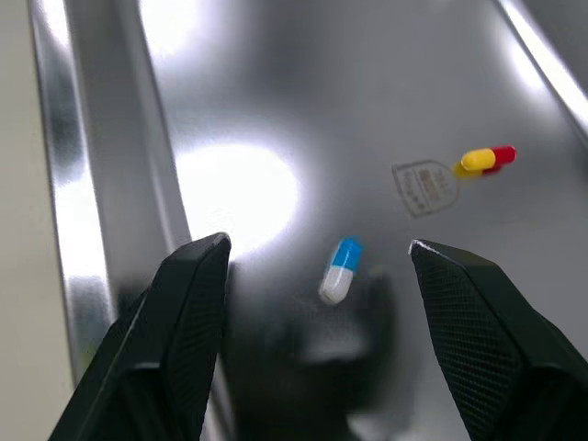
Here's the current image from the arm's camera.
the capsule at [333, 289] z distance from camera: 11.2cm
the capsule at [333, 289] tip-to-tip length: 2.2cm
